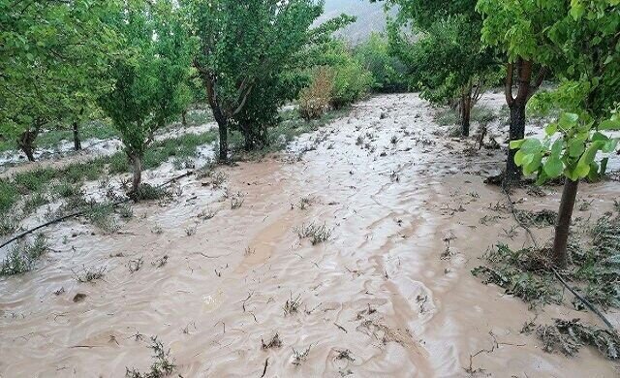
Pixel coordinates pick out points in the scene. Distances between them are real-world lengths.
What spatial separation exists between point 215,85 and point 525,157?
1078 cm

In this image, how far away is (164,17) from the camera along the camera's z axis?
561cm

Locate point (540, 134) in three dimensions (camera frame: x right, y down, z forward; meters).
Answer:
(6.39, -1.52, 11.11)

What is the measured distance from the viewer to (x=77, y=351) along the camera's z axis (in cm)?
382

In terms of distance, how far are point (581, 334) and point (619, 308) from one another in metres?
0.69

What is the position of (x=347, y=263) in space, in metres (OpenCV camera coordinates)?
(0.47, 0.94, 5.09)

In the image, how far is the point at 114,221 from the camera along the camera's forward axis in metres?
6.97

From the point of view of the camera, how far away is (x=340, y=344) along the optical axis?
3.57m

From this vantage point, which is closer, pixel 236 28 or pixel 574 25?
pixel 574 25

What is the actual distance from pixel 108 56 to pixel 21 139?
39.0ft

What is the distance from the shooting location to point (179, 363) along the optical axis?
352 cm

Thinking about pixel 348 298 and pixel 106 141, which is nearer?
pixel 348 298

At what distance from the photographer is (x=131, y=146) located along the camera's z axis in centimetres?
828

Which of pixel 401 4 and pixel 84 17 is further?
pixel 401 4

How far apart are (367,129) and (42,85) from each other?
11904 millimetres

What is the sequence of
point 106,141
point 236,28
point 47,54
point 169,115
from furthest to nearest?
1. point 106,141
2. point 236,28
3. point 169,115
4. point 47,54

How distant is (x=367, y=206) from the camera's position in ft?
23.1

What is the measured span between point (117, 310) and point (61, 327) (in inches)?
21.5

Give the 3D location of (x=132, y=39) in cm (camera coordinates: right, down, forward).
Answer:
(-329, -277, 740)

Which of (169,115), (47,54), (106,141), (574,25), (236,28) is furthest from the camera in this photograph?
(106,141)

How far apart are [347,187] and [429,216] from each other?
2317 mm

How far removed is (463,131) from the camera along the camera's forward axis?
13.0 meters

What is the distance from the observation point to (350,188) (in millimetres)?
8258
